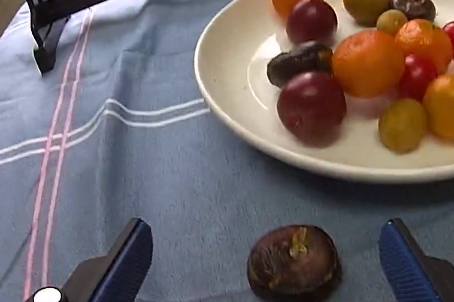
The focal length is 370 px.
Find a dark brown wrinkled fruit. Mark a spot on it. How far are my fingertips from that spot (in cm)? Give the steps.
Where the fingertips would meet: pixel (264, 226), depth ≈ 13.1 cm
Dark brown wrinkled fruit: pixel (294, 261), depth ≈ 15.0 cm
Forward = object depth − fingertip depth = 15.0 − 13.1 = 1.9 cm
Right of the fingertips ≈ 1.3 cm
Down from the fingertips ≈ 2.1 cm
Total distance = √(forward² + right² + down²) = √(1.9² + 1.3² + 2.1²) = 3.1 cm
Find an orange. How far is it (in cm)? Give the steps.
Position in the image: (368, 61)
Opposite edges: (349, 36), (387, 91)
Size in the image = √((387 − 349)² + (91 − 36)²) = 67 px
Real size ≈ 3.9 cm
Distance from the camera = focal length × real size ÷ size in the image = 370 × 3.9 ÷ 67 = 21.5 cm
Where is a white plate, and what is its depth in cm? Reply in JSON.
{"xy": [245, 34], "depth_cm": 29.4}
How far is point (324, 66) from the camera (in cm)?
21.6
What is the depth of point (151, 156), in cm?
23.3
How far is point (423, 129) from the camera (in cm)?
19.0
